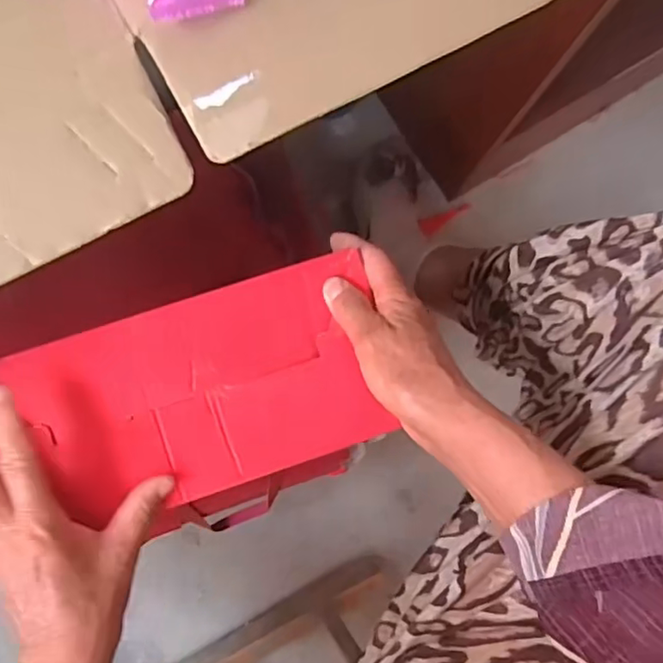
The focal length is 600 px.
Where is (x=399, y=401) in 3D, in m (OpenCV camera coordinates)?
(0.036, 0.043, 0.348)

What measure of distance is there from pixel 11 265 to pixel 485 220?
0.782 m

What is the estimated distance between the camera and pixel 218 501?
60.4 centimetres

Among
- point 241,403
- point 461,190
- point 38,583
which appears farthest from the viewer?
point 461,190

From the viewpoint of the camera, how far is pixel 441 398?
1.110 feet

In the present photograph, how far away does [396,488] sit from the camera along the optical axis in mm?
763

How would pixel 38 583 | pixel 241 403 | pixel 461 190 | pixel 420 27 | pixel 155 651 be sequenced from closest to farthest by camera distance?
pixel 38 583 < pixel 420 27 < pixel 241 403 < pixel 155 651 < pixel 461 190

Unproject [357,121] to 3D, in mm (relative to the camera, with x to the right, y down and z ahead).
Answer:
(23, -264, 850)

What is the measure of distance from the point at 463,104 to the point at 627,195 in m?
0.446

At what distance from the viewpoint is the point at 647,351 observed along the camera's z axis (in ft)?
1.247

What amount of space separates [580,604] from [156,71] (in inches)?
13.10

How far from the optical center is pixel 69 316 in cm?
65.4

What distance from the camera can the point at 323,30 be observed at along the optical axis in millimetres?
333

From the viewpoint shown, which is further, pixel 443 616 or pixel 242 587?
pixel 242 587

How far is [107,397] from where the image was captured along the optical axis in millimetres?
362

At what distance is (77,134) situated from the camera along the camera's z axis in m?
0.300

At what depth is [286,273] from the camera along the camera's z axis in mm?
397

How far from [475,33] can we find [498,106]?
1.650ft

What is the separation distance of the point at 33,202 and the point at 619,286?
36.2 cm

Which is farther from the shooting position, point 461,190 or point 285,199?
point 461,190

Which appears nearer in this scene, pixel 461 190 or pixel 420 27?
pixel 420 27

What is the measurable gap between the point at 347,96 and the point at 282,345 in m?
0.146

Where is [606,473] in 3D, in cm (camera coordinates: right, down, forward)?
(15.3, 8.5, 35.6)
